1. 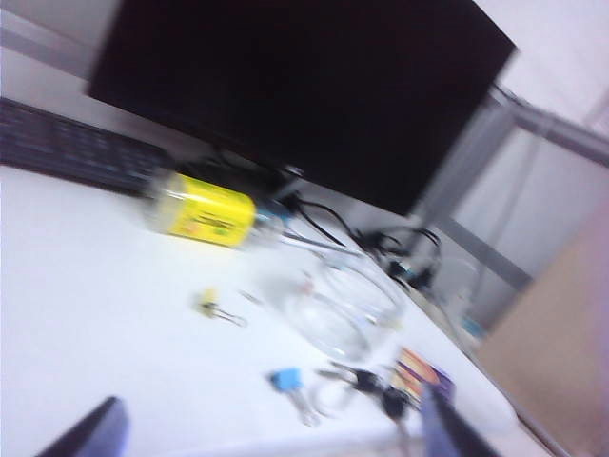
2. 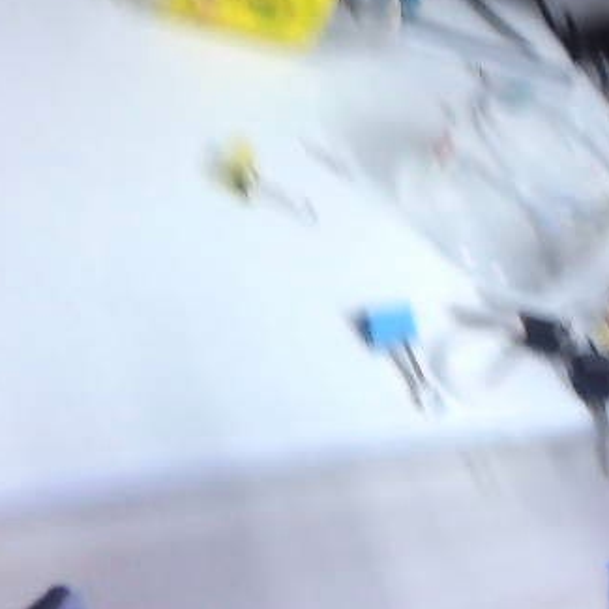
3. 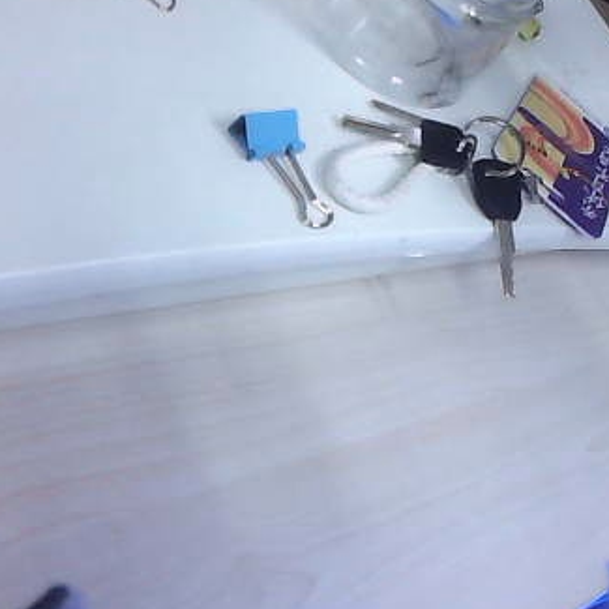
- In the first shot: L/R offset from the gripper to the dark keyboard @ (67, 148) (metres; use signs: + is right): -0.246
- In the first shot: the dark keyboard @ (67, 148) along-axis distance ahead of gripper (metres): 0.364
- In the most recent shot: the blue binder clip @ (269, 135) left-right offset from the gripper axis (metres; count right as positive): -0.050
